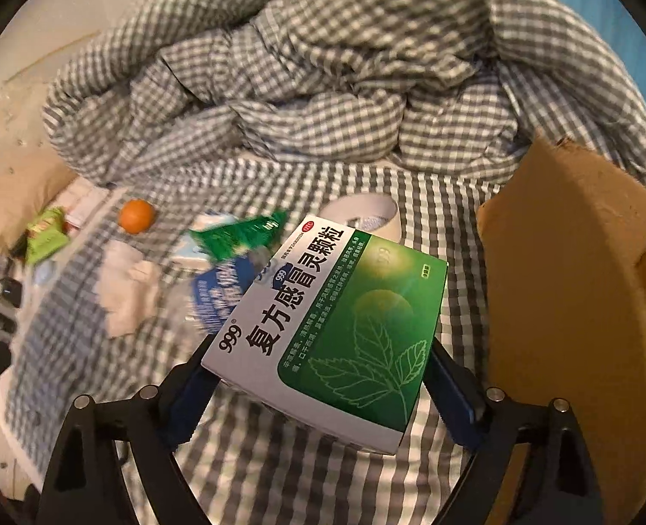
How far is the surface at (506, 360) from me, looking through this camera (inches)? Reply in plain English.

Along the camera's viewing axis, the surface at (506, 360) is 4.9 inches out.

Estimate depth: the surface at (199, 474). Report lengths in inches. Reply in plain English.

The camera sees the surface at (199, 474) at a depth of 5.0 inches.

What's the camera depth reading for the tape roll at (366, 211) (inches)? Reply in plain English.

From the lens, the tape roll at (366, 211) is about 11.6 inches away.

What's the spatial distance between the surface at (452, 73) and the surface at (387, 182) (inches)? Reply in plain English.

Measured in 3D, the distance from the surface at (452, 73) to the surface at (387, 182) is 6.9 inches.

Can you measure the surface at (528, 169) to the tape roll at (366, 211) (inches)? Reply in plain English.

The actual distance between the surface at (528, 169) and the tape roll at (366, 211) is close to 7.2 inches.

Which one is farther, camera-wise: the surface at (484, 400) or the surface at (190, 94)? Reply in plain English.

For the surface at (484, 400) versus the surface at (190, 94), the deeper object is the surface at (190, 94).

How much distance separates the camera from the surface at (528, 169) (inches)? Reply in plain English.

The camera is separated from the surface at (528, 169) by 5.8 inches.

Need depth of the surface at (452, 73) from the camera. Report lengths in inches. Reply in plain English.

Judging by eye, the surface at (452, 73) is 9.4 inches from the camera.

